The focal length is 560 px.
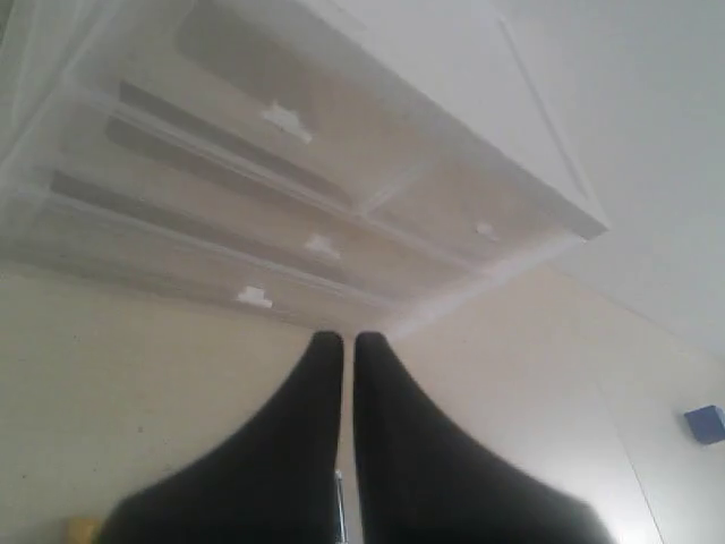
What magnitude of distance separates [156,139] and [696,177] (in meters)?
0.788

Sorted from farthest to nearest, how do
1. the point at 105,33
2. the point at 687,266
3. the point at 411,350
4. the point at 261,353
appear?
the point at 687,266, the point at 411,350, the point at 261,353, the point at 105,33

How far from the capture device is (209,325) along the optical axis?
1.326 feet

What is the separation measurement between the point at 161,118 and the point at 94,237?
10.1 centimetres

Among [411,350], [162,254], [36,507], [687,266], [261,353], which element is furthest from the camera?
[687,266]

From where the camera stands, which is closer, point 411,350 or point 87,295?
point 87,295

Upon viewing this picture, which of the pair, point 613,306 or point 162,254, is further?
point 613,306

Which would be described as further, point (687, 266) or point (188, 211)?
point (687, 266)

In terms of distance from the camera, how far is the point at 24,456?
28.2cm

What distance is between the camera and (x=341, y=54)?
231mm

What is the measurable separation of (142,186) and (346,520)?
277 mm

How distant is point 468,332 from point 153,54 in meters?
0.534

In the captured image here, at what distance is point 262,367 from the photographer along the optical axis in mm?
421

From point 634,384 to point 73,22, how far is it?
3.521ft

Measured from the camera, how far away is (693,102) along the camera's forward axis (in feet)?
2.223

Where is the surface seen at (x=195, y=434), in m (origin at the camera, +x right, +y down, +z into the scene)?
(-0.104, 0.119, 0.356)

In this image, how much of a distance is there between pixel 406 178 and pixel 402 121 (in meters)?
0.050

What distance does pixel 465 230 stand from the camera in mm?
376

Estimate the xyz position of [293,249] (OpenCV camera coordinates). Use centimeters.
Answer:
(-4.3, 0.2, 36.4)

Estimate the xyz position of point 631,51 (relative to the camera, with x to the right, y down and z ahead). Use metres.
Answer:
(0.287, -0.206, 0.595)

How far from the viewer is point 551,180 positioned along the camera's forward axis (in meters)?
0.351

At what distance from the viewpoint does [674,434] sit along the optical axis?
1068mm

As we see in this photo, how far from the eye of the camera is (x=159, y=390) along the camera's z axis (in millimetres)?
353
